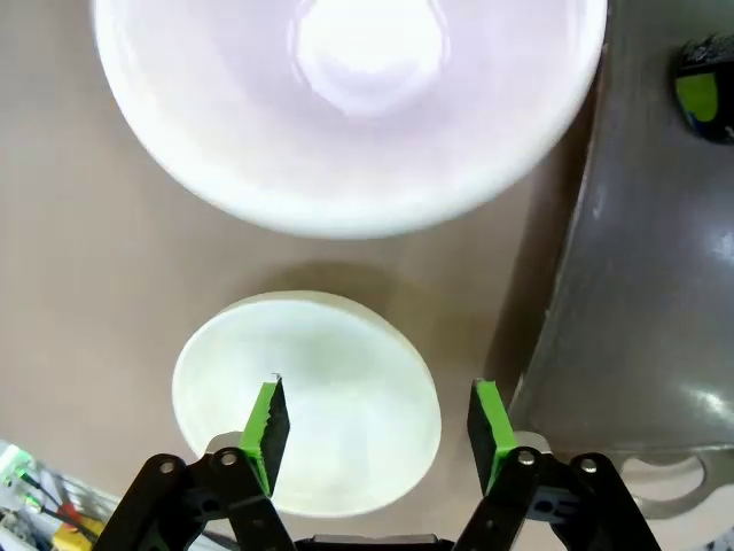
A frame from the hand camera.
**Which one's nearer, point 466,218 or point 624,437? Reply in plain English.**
Of point 466,218 and point 624,437, the one in front from the camera's view is point 466,218.

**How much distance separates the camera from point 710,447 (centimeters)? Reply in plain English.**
Point 710,447 lies at roughly 20.5 cm from the camera.

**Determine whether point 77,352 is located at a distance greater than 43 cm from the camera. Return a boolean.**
False

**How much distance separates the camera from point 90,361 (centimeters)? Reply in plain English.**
The depth of point 90,361 is 22.0 cm.

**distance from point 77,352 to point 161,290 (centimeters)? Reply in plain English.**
The estimated distance from point 161,290 to point 77,352 is 9.1 cm.

